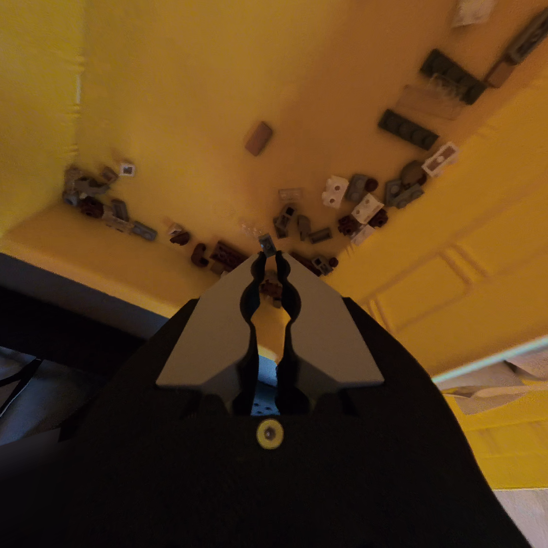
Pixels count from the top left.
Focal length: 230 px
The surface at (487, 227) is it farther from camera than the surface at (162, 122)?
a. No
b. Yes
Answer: a
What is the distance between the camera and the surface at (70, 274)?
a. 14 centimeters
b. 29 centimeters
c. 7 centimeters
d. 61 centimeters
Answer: a
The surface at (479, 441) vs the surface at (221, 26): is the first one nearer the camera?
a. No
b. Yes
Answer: a
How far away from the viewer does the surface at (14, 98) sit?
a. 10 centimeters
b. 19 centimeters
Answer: a
